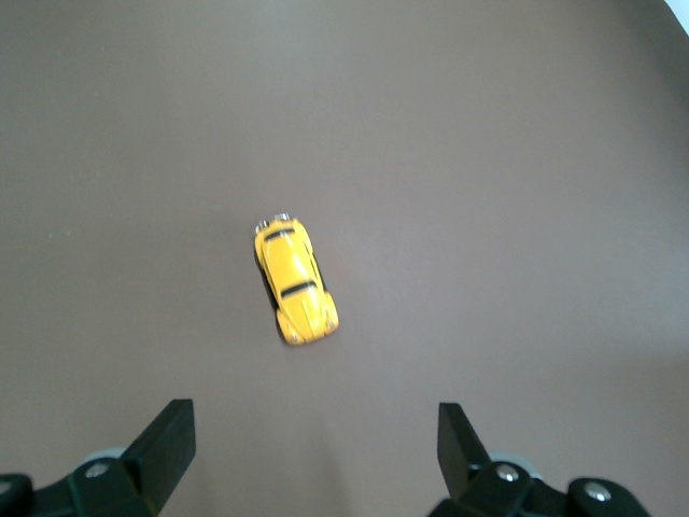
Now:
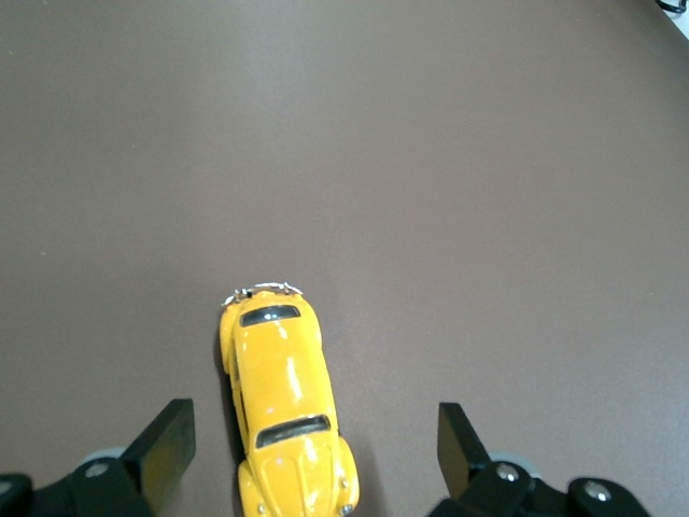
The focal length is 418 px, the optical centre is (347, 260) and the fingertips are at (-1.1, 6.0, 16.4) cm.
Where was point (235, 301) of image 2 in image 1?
[260, 229]
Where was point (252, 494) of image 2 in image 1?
[284, 321]
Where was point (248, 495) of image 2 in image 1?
[282, 322]
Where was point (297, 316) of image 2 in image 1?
[296, 233]
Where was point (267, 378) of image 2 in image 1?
[283, 265]
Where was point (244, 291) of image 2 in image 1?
[265, 222]
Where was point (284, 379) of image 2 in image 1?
[292, 265]
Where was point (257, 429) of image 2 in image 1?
[281, 290]
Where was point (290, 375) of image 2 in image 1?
[294, 263]
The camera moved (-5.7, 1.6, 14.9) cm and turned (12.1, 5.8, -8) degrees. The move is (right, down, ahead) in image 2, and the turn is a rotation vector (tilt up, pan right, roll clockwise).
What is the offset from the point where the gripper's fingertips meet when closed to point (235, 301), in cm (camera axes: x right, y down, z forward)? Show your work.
Match in image 1: (260, 229)
Lens distortion: small, but the shift is too small to rely on once the turn is undone
Estimated depth ≈ 20.8 cm
Right of the camera = (x - centre x) * depth / focal length = (235 - 347) * 20.8 / 418 = -5.6 cm
Down from the camera = (y - centre y) * depth / focal length = (301 - 260) * 20.8 / 418 = 2.0 cm
From the fingertips = (right, down, depth) - fingertips = (-5.6, 2.0, 20.8) - (-1.1, 6.0, 16.4) = (-4.5, -4.0, 4.4) cm
Between the fingers? no
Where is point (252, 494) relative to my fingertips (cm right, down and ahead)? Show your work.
Match in image 1: (284, 321)
Lens distortion: small
With the camera's turn undone = (284, 321) rotated by (-12.1, -5.8, 8) degrees = (220, 404)
Shift in y = 404 - 494 = -90 px
Pixels from centre = 404 - 260 = 144 px
Depth = (focal length * move down - pixels from centre * move ahead) / shift = (418 * 1.6 - 144 * 14.9) / (-90) = (668.8 - 2145.6) / (-90) = -1476.8 / (-90) = 16.4 cm
Right of the camera = (x - centre x) * depth / focal length = (252 - 347) * 16.4 / 418 = -3.7 cm
Down from the camera = (y - centre y) * depth / focal length = (494 - 260) * 16.4 / 418 = 9.2 cm
From the fingertips = (right, down, depth) - fingertips = (-3.7, 9.2, 16.4) - (-1.1, 6.0, 16.4) = (-2.6, 3.2, 0.0) cm
Between the fingers? no
